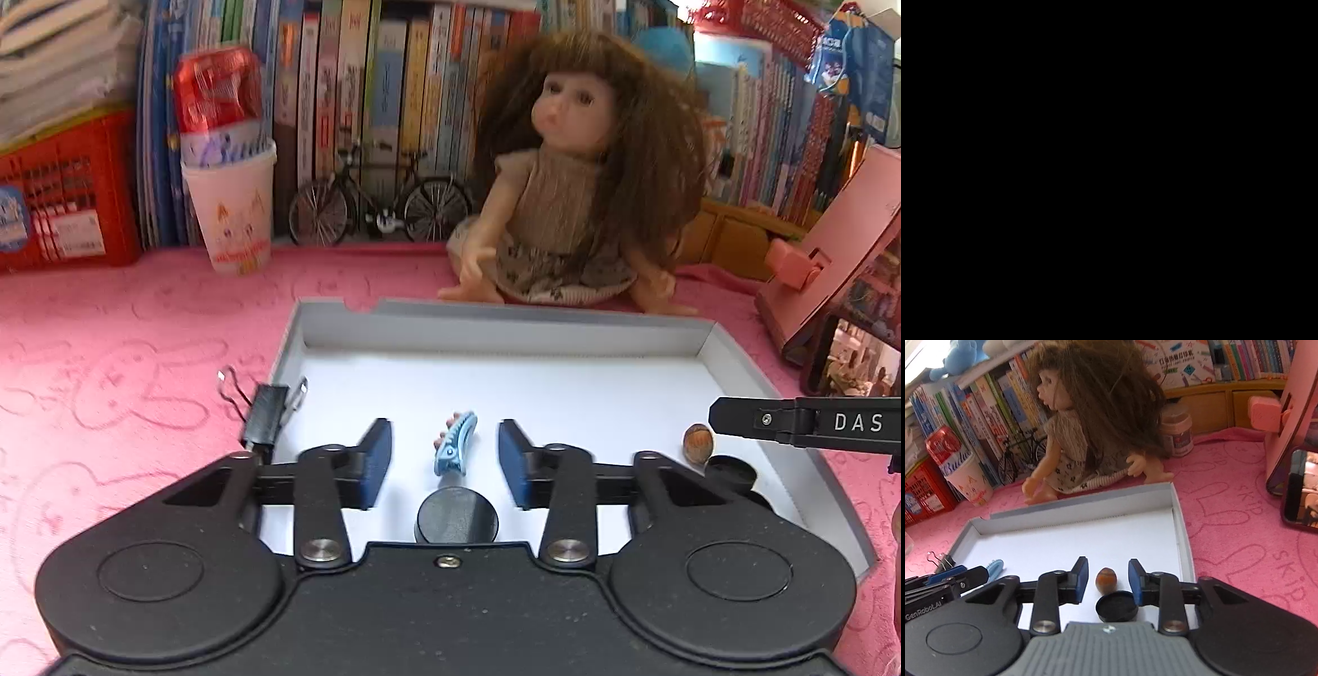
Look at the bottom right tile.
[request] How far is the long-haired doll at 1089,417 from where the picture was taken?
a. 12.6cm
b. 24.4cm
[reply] b
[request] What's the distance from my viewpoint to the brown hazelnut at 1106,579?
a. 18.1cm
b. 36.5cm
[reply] a
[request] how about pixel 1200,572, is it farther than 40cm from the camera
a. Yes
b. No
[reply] b
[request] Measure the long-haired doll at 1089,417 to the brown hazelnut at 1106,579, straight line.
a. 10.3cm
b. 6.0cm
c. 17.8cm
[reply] c
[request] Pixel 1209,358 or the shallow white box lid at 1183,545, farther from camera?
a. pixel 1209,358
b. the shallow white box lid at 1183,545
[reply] a
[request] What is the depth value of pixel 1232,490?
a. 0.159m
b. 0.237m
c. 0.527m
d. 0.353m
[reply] b
